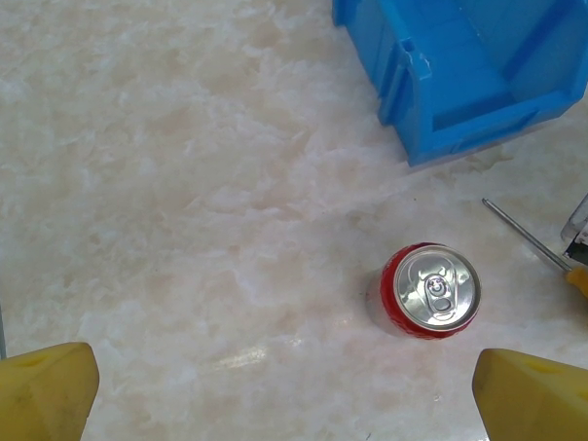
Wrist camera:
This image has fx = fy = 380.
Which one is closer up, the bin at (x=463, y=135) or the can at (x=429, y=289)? The can
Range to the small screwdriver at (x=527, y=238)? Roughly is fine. 14 in
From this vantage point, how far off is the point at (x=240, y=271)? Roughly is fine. 15 in
